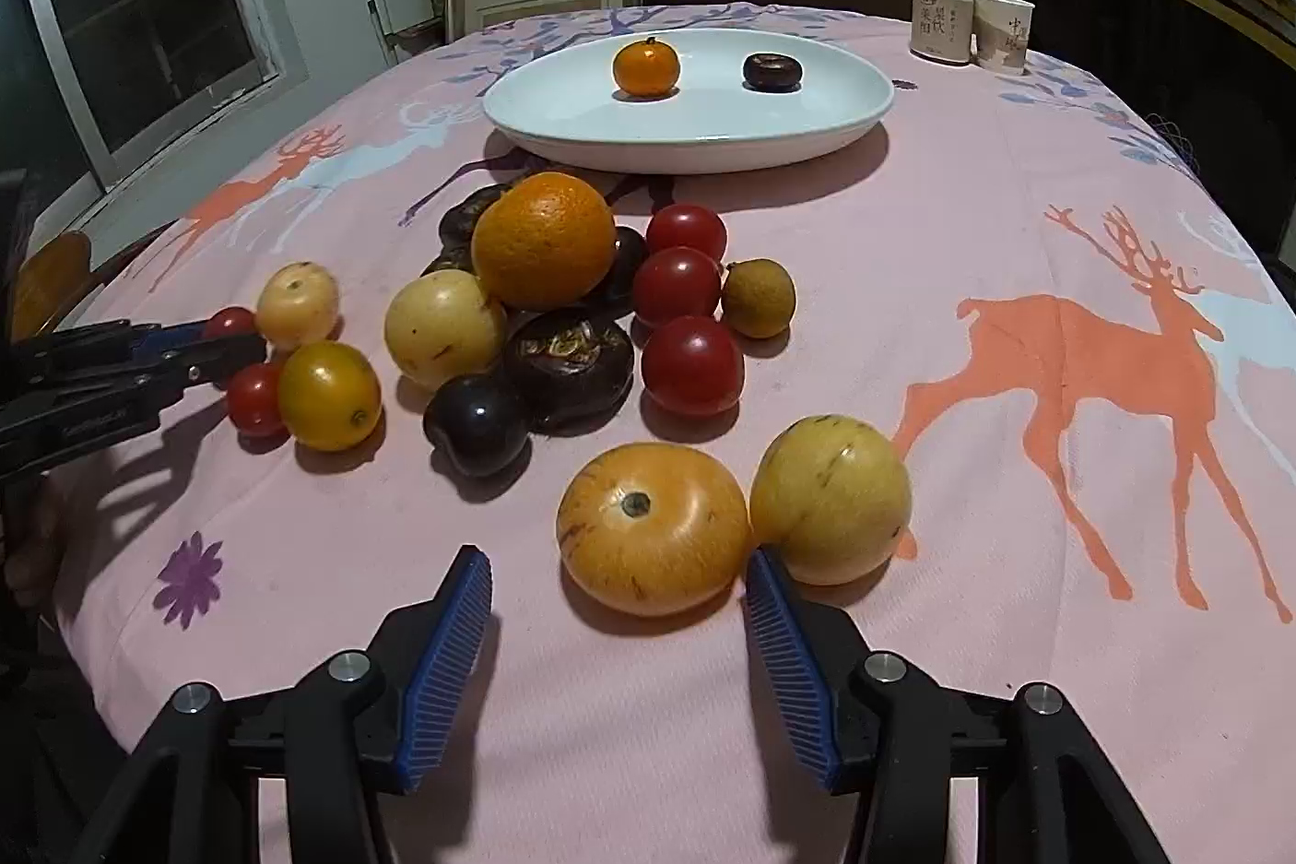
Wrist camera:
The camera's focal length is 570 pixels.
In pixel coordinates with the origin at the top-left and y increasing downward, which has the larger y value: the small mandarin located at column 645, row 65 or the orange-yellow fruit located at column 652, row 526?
the orange-yellow fruit
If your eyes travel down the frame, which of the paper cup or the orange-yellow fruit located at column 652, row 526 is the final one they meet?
the orange-yellow fruit
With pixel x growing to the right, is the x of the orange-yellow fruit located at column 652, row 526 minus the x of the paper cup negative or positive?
negative
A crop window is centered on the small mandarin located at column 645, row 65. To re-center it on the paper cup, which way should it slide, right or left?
right
